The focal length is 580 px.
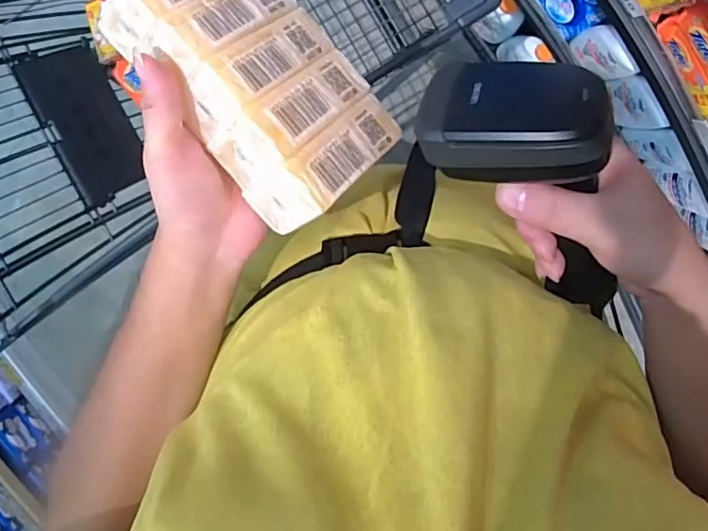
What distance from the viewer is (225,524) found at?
0.718ft

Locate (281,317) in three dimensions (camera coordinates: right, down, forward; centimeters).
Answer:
(-4.1, 2.9, 32.4)

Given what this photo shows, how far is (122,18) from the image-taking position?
0.29 m

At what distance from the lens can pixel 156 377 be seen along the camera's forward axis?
33.7 centimetres

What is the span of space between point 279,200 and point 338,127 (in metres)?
0.05

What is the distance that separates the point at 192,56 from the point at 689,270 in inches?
11.19

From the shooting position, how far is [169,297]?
33.3 centimetres

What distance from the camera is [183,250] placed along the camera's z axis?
0.33 meters

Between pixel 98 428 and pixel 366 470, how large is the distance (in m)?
0.19

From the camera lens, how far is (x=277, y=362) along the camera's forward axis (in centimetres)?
29.9

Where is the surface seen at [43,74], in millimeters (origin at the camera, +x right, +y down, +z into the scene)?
(-459, -307, 764)

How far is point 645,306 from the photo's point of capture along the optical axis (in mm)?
319

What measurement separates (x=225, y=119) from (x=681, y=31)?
17.94 inches

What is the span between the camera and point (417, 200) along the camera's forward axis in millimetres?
393

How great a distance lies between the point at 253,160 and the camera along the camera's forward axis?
0.31 m

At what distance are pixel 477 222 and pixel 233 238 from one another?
0.16 meters

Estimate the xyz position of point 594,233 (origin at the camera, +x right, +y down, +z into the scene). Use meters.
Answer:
(0.121, -0.018, 0.273)
